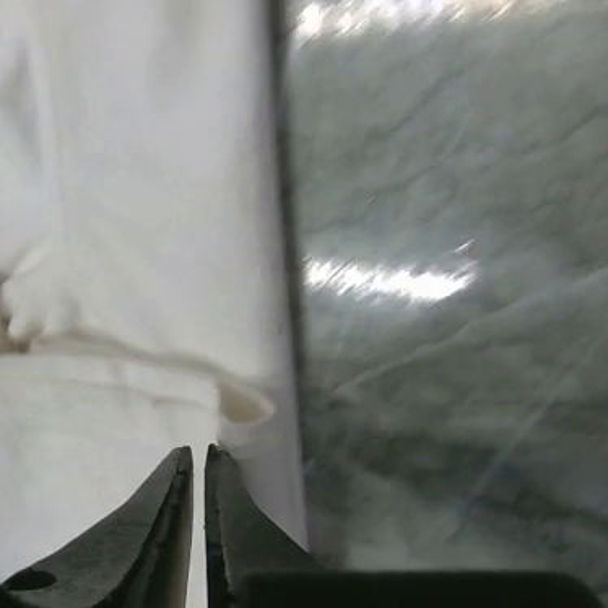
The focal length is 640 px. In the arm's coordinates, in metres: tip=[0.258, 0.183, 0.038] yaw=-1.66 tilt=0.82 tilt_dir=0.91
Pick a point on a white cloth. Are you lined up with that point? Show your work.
White cloth: pixel (51, 171)
Where the gripper would land if it went straight down: (238, 439)
Error right in the image ≈ -0.072 m
Error up in the image ≈ 0.056 m
Image right, in the arm's axes = (cos(yaw), sin(yaw)) = (cos(-1.66), sin(-1.66)) = (-0.089, -0.996)
Image up, in the arm's axes = (-sin(yaw), cos(yaw)) = (0.996, -0.089)
Move = error right * image right + error up * image up = -0.072 * (-0.089, -0.996) + 0.056 * (0.996, -0.089) = (0.062, 0.067) m
Target = tip + move = (0.258, 0.183) + (0.062, 0.067) = (0.320, 0.250) m
Length of the move = sqrt(0.062^2 + 0.067^2) = 0.091 m
Lined up (within 0.02 m)? 0.091 >= 0.02, so no
